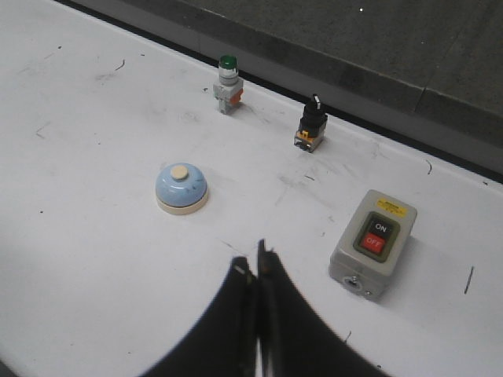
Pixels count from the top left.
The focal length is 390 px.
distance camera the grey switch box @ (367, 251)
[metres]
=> It's 0.367m away.
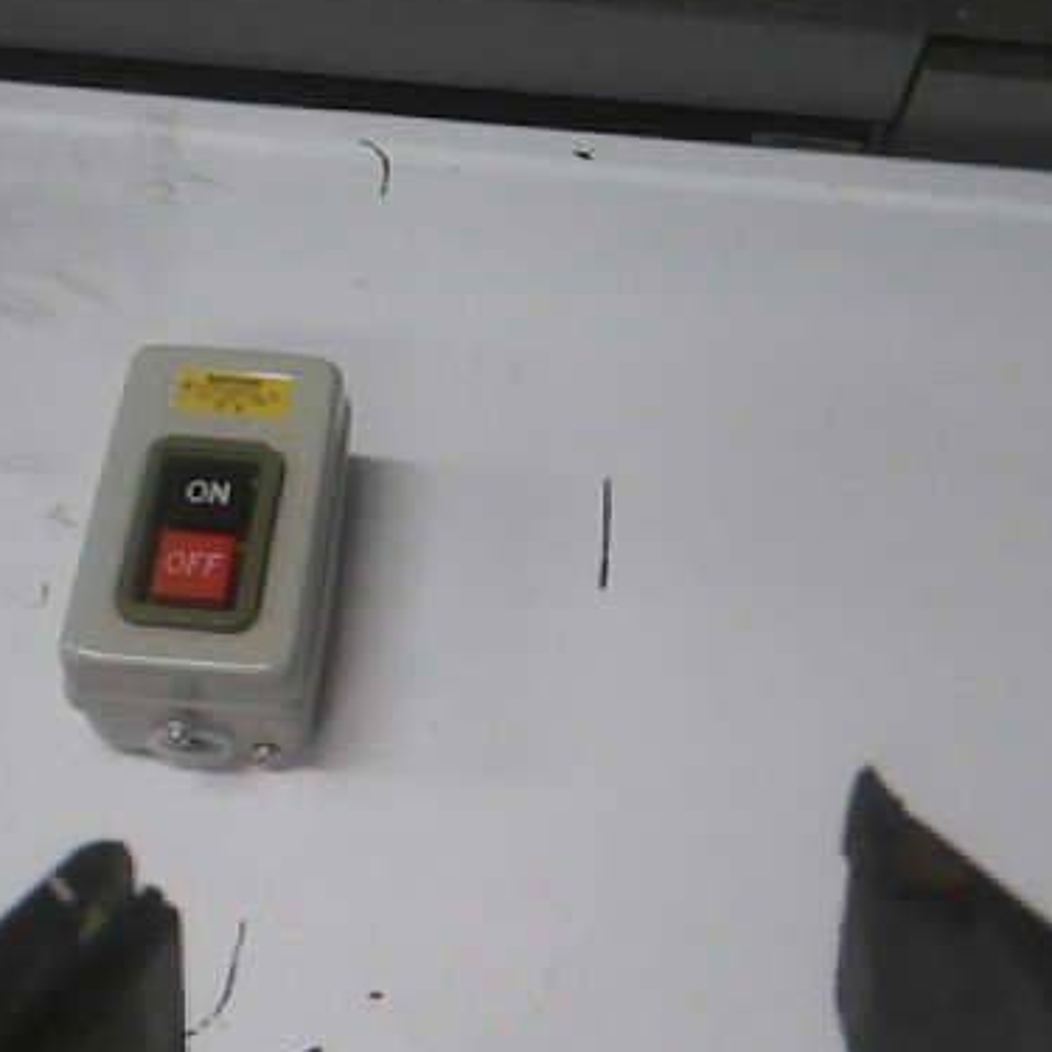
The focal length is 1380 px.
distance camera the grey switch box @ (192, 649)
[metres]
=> It's 0.313m away.
